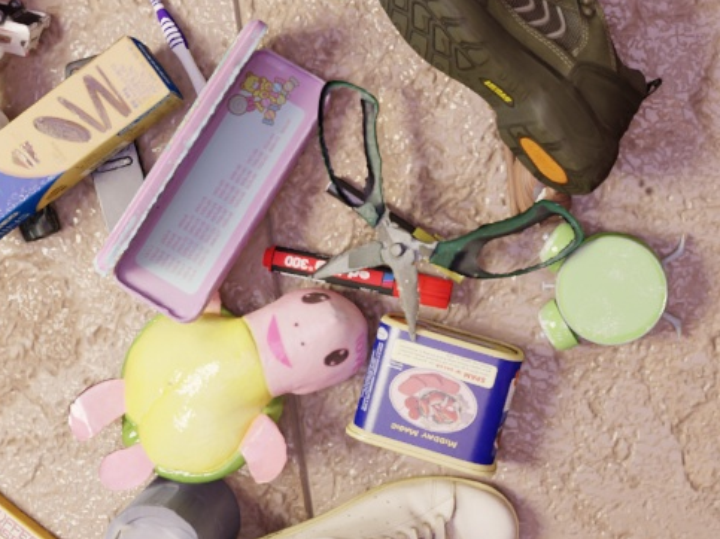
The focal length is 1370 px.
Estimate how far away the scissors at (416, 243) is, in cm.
98.8
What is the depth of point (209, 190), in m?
0.94
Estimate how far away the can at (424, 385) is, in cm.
102.1
